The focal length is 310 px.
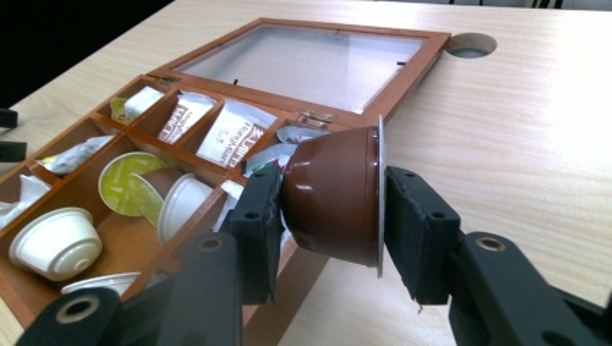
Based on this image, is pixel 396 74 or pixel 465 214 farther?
pixel 396 74

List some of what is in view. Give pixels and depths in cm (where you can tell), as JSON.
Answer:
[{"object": "glass lid", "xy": [311, 65]}, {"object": "brown coffee capsule", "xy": [332, 196], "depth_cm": 9.2}, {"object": "white capsules", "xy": [57, 240], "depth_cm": 21.4}]

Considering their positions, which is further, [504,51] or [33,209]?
[504,51]

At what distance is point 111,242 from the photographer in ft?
0.82

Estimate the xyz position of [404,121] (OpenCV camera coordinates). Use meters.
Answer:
(0.087, -0.045, 0.275)

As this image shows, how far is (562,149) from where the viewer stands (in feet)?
0.74

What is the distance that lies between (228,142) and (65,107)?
0.34 metres

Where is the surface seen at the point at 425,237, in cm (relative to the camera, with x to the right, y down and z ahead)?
(2.8, 1.5, 7.2)

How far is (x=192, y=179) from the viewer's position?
0.22 metres

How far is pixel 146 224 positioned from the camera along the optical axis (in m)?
0.26

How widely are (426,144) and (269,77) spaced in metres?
0.18

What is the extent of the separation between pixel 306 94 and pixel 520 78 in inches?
7.58

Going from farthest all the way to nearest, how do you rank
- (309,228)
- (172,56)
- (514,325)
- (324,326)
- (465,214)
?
(172,56) > (465,214) > (324,326) > (309,228) > (514,325)

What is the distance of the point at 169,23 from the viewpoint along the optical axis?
1.780ft

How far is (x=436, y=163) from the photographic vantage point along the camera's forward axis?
240mm

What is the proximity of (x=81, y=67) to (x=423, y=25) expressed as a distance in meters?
0.52

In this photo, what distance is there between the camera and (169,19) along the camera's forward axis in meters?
0.56

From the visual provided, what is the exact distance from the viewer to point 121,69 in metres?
0.47
